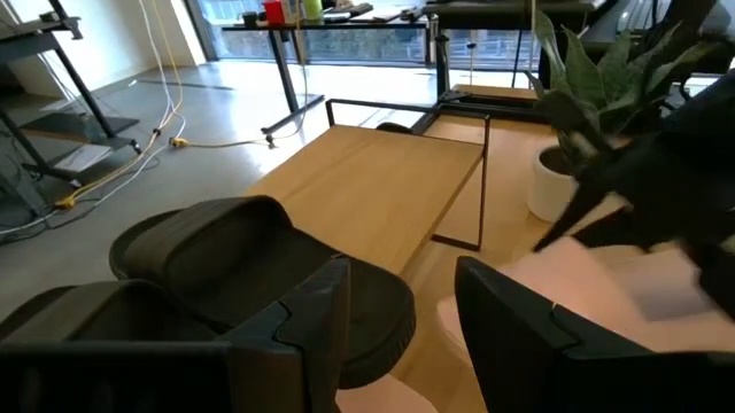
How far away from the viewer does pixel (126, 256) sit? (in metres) Somewhere near 0.235 metres.
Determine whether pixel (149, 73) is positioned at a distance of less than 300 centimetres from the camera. no
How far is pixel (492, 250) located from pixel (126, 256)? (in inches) Best guess: 15.2 inches.
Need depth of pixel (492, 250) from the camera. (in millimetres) Approximately 467 millimetres.
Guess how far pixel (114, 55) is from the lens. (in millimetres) I'd estimate 4268 millimetres.
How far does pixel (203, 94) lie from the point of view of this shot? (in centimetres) 388.8 centimetres or so.
